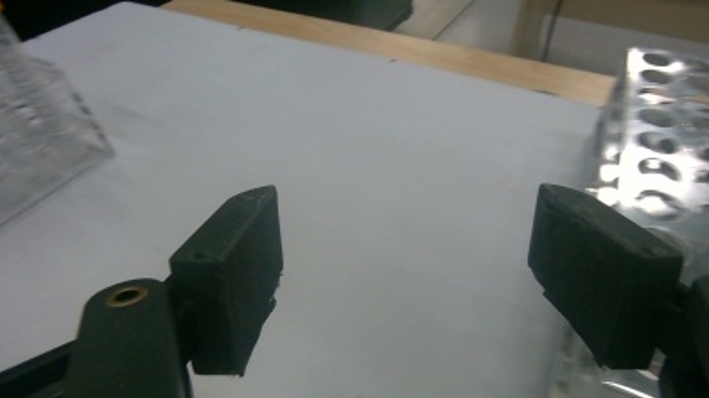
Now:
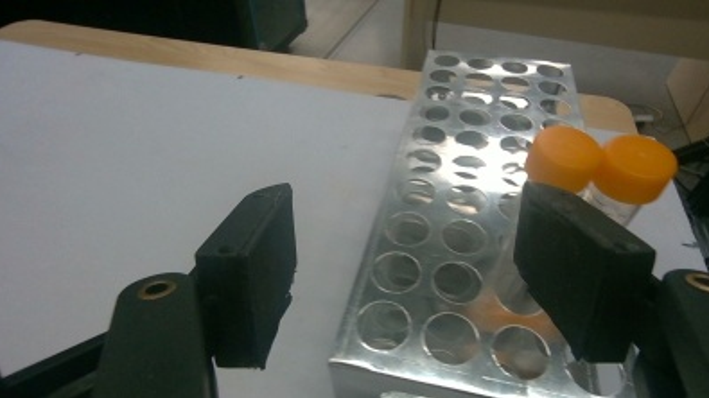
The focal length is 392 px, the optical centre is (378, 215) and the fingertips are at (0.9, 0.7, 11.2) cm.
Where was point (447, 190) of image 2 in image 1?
[699, 208]
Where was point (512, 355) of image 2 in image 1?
out of view
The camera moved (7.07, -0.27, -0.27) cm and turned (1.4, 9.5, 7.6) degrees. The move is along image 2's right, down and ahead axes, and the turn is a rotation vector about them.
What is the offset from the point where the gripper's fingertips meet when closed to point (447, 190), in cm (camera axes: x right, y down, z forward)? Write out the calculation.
In image 1: (699, 208)
Lens distortion: small
With the camera's turn undone = (699, 208) rotated by (-1.4, -9.5, -7.6) degrees = (600, 184)
Disparity in x = 600 - 447 = 153 px
Pixels from centre = 600 - 378 = 222 px
Depth = (focal length * move right - pixels from centre * move ahead) / disparity = (392 * 7.07 - 222 * (-0.27)) / 153 = (2771.44 - (-59.94)) / 153 = 2831.38 / 153 = 18.5 cm
Right of the camera = (x - centre x) * depth / focal length = (447 - 378) * 18.5 / 392 = 3.3 cm
Down from the camera = (y - centre y) * depth / focal length = (190 - 215) * 18.5 / 392 = -1.2 cm
Offset = (right, down, depth) - fingertips = (3.3, -1.2, 18.5) - (0.9, 0.7, 11.2) = (2.4, -1.9, 7.3) cm
Between the fingers? no
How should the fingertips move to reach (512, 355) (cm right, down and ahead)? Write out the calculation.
In image 1: out of view, so can't triangulate
Depth ~ 12.9 cm
Right of the camera = (x - centre x) * depth / focal length = (512 - 378) * 12.9 / 392 = 4.4 cm
Down from the camera = (y - centre y) * depth / focal length = (355 - 215) * 12.9 / 392 = 4.6 cm
Offset = (right, down, depth) - fingertips = (4.4, 4.6, 12.9) - (0.9, 0.7, 11.2) = (3.5, 3.9, 1.7) cm
Between the fingers? no
